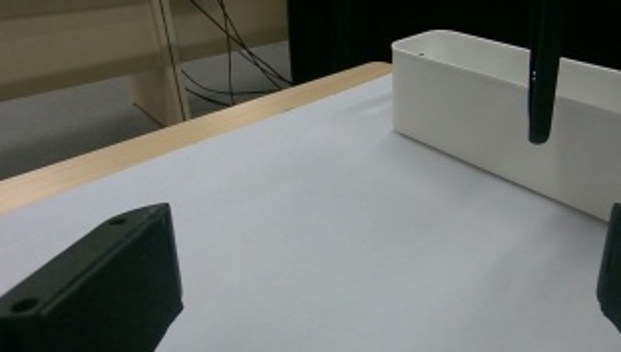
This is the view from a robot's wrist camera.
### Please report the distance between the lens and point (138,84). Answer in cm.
around 209.8 centimetres

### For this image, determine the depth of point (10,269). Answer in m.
around 0.316 metres

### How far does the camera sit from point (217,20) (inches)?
around 68.8 inches

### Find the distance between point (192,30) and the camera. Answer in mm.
around 1724 millimetres

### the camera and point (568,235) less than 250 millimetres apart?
nope

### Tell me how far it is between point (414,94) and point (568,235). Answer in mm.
around 191 millimetres

